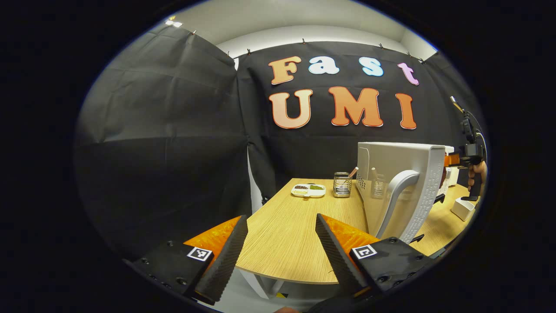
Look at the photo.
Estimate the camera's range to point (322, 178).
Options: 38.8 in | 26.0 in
38.8 in
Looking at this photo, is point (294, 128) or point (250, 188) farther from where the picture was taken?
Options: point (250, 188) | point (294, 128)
point (250, 188)
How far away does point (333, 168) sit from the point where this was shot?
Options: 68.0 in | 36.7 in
36.7 in
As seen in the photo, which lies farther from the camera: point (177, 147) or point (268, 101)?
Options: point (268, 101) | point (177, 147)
point (268, 101)
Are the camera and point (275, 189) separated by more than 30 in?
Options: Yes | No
Yes
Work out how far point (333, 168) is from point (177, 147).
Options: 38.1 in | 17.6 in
38.1 in
